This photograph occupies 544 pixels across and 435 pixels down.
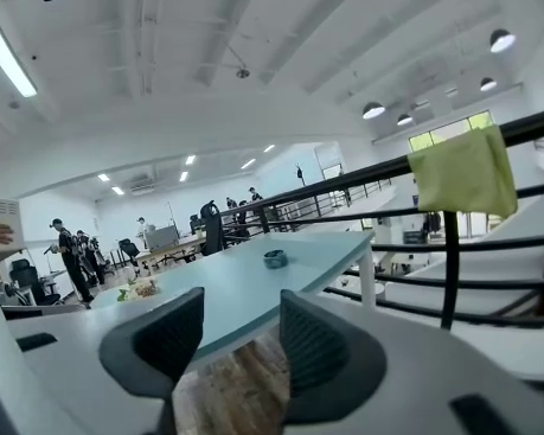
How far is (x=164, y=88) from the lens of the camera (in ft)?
7.905

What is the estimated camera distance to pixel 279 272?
0.619m

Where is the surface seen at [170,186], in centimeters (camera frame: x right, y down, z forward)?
(-314.9, -95.0, 493.6)

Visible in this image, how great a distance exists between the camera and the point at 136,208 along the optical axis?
4583mm

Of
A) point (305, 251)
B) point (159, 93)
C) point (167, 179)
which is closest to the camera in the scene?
point (305, 251)

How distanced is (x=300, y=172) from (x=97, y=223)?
6.201 meters

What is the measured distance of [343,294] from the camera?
1.165 m

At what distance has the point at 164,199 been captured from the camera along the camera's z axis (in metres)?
4.972

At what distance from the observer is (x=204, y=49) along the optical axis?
2.068 metres

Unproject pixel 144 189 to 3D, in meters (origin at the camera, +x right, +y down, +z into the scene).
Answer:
(-3.789, -0.827, 4.450)

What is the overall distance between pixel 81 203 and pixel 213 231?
5557 millimetres

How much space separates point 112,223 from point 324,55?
23.508ft

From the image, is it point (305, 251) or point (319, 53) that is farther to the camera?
point (319, 53)

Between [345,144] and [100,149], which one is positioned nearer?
[100,149]

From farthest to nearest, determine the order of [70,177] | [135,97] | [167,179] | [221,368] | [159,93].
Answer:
[167,179]
[159,93]
[135,97]
[70,177]
[221,368]

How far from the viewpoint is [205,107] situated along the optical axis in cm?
287.5

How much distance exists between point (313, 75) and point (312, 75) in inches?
1.65

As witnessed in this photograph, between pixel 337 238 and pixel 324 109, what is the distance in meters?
5.383

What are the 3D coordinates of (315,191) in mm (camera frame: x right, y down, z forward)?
(264, -153, 1074)

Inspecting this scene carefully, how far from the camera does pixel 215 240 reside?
1656 mm

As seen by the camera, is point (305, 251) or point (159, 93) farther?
point (159, 93)

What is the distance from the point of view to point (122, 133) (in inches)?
80.16

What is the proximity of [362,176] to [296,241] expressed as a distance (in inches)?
17.75
